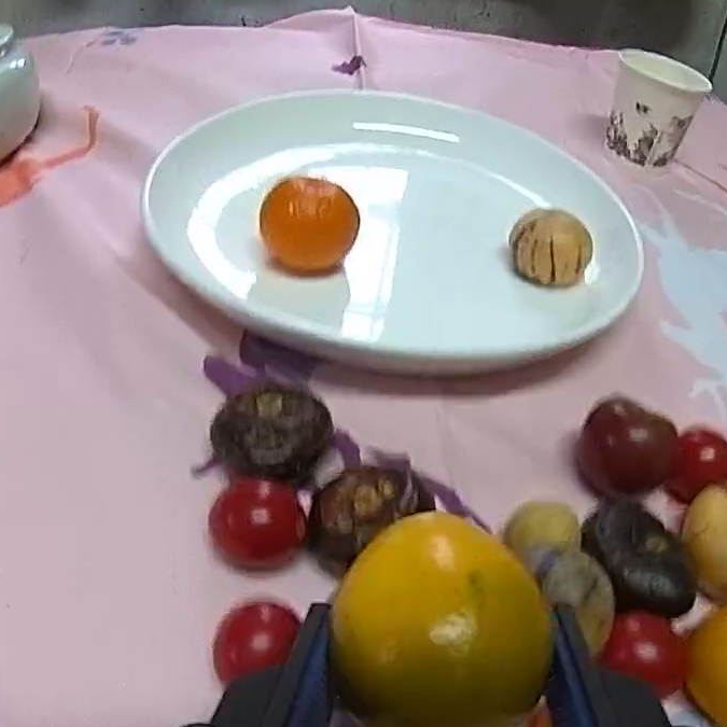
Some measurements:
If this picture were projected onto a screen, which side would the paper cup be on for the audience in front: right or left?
right
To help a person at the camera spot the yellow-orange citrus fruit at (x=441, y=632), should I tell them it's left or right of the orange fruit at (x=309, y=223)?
right
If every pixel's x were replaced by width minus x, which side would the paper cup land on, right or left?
left
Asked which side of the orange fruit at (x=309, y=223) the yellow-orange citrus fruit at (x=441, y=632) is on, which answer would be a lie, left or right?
left
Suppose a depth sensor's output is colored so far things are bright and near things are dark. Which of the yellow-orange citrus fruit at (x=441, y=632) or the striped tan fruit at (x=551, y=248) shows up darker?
the yellow-orange citrus fruit
